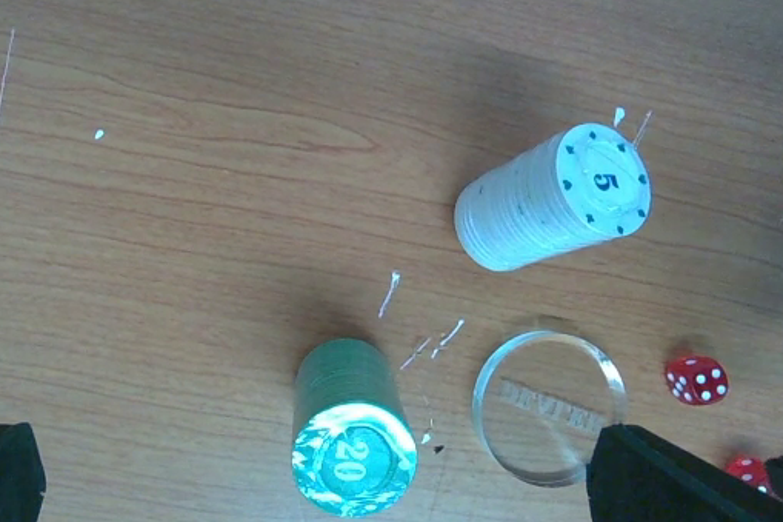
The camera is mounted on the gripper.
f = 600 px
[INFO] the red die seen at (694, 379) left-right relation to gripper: Right.
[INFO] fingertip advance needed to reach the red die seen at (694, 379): 12.0cm.
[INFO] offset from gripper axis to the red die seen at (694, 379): Right: 15.0cm; down: 7.6cm.
